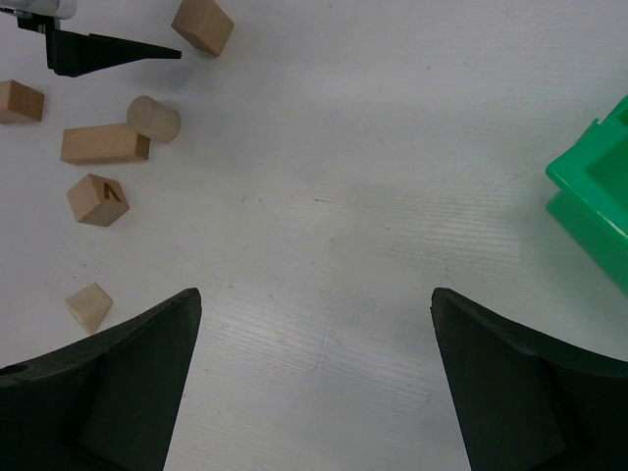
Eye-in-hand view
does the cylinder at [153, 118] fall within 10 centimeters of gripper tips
No
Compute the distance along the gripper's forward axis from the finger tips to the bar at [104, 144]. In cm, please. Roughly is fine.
20 centimeters or so.
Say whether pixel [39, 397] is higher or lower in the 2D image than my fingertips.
Pixel [39, 397] is lower in the 2D image.
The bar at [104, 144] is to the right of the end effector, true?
No
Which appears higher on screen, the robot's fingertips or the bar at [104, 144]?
The bar at [104, 144] is higher in the picture.
